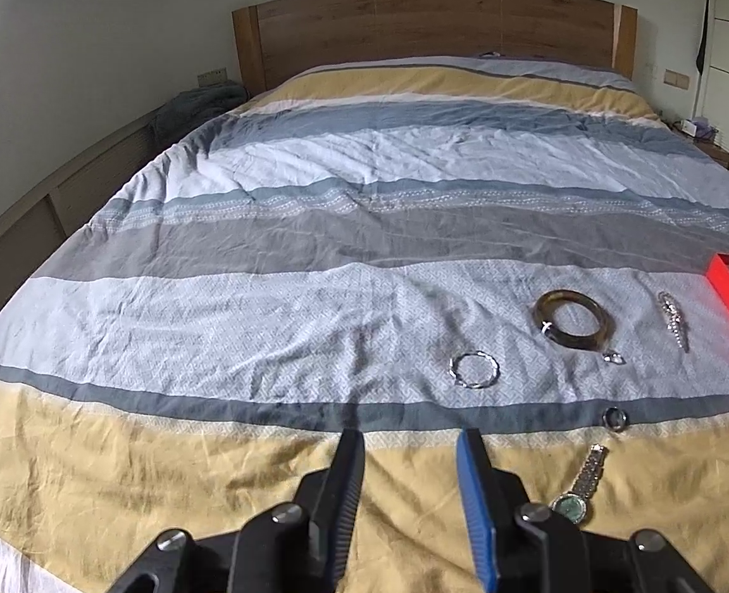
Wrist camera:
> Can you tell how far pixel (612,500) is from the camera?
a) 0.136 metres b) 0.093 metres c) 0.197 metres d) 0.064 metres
c
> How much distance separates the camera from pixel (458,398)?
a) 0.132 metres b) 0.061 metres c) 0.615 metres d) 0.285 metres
d
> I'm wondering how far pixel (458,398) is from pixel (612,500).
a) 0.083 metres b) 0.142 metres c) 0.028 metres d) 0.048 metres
b
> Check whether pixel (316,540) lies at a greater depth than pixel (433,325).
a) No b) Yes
a
